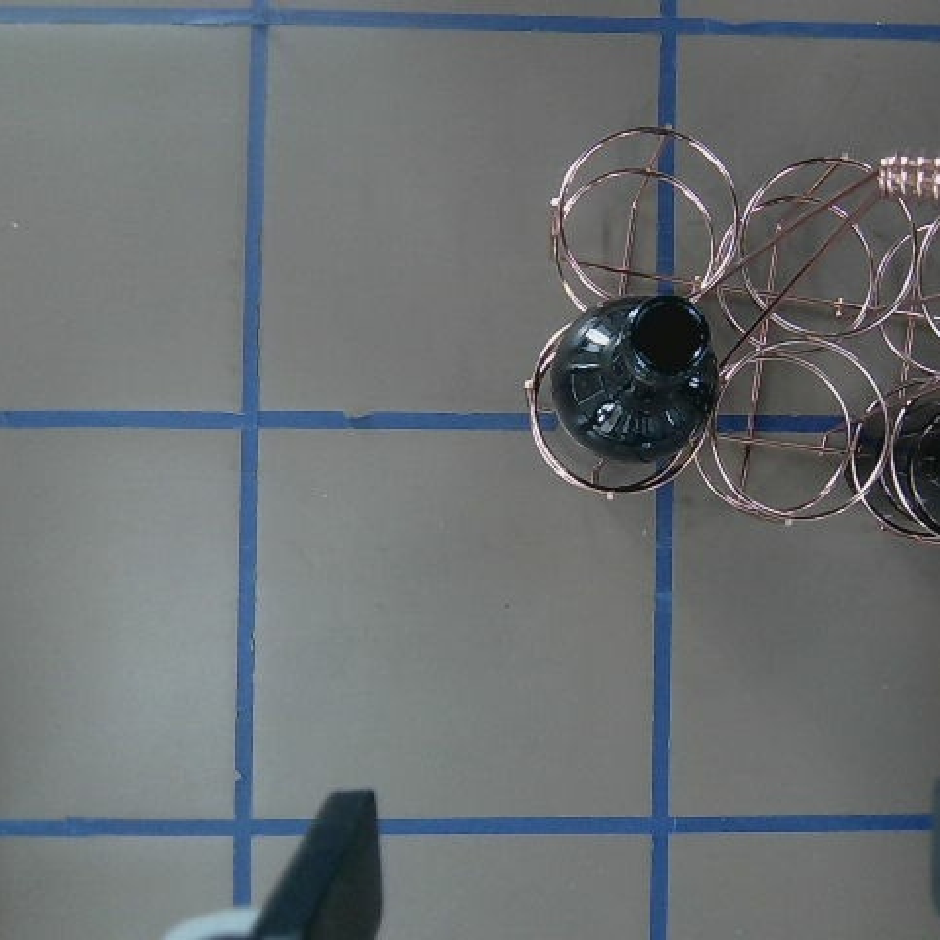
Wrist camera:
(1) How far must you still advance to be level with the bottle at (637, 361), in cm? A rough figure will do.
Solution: 13 cm
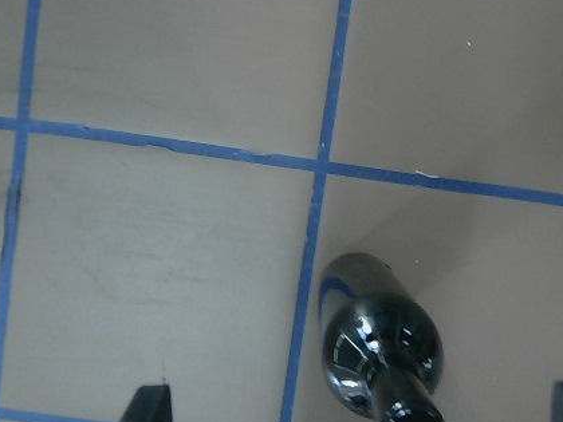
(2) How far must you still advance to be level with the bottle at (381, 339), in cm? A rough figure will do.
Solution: 18 cm
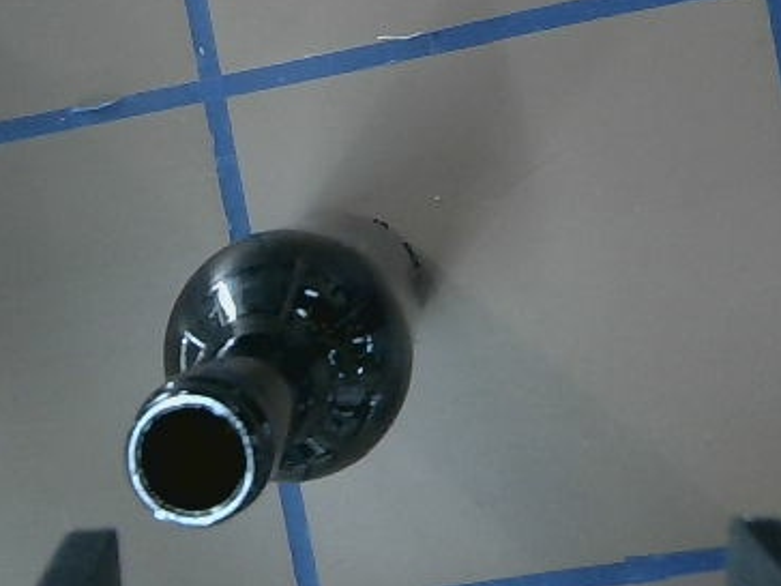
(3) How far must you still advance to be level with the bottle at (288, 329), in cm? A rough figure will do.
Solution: 11 cm
